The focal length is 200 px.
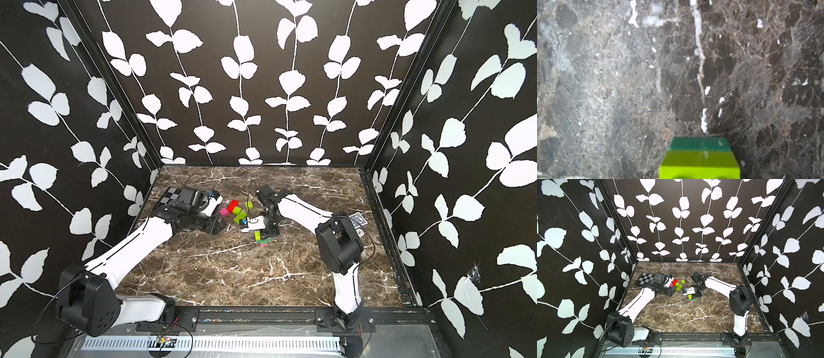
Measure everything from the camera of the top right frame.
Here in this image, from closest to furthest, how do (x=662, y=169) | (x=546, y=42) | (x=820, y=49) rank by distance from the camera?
1. (x=662, y=169)
2. (x=820, y=49)
3. (x=546, y=42)

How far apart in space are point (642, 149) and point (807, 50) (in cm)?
14.5

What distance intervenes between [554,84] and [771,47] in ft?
0.553

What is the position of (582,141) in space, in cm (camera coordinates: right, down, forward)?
(-7.7, 3.9, 16.4)

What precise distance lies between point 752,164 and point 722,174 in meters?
0.088

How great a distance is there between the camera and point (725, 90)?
0.150 meters

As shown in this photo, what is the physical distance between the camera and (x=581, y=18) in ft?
0.516

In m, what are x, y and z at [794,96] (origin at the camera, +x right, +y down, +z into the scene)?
(0.088, 0.005, 0.145)

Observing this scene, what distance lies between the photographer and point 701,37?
0.149m

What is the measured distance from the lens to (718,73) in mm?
150

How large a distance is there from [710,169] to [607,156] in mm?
112

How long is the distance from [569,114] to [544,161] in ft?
0.139

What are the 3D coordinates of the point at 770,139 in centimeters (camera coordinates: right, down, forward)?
(7.1, 3.7, 14.9)

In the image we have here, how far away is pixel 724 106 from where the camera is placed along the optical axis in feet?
0.495

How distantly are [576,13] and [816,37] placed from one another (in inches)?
7.13

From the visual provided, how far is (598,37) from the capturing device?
0.157 m

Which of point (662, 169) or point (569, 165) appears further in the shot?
point (569, 165)

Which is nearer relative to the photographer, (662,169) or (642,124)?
(662,169)

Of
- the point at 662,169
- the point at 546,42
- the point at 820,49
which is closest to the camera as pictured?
the point at 662,169

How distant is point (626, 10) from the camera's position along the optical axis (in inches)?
6.04

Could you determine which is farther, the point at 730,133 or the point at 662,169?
the point at 730,133

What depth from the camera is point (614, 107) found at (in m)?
0.159

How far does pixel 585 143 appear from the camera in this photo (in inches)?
6.45
